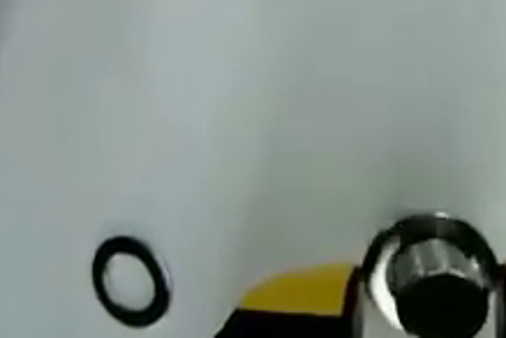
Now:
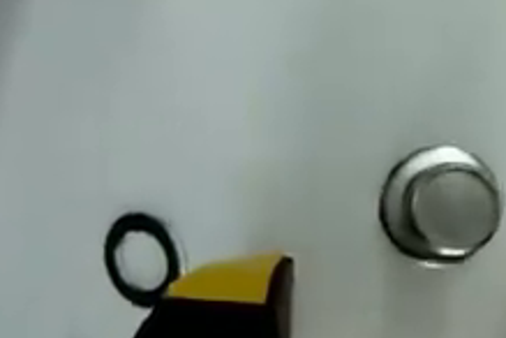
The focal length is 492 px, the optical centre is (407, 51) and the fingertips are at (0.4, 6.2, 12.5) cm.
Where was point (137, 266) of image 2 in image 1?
[124, 287]
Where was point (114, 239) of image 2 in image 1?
[101, 261]
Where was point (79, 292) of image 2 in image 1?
[68, 310]
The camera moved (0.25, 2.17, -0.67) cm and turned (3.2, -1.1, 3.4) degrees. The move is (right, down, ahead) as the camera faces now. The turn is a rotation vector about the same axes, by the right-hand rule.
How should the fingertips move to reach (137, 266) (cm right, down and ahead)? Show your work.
In image 1: (124, 287)
Lens distortion: too large to triangulate
Estimated depth ≈ 14.9 cm
Right of the camera ≈ -10.0 cm
Down from the camera ≈ 7.9 cm
Offset = (right, down, depth) − fingertips = (-10.0, 7.9, 14.9) − (0.4, 6.2, 12.5) = (-10.4, 1.7, 2.4) cm
Would closing now pinch that exact spot? no
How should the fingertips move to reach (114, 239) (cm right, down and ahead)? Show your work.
In image 1: (101, 261)
Lens distortion: too large to triangulate
Estimated depth ≈ 15.0 cm
Right of the camera ≈ -10.9 cm
Down from the camera ≈ 7.0 cm
Offset = (right, down, depth) − fingertips = (-10.9, 7.0, 15.0) − (0.4, 6.2, 12.5) = (-11.3, 0.8, 2.5) cm
Would closing now pinch that exact spot? no
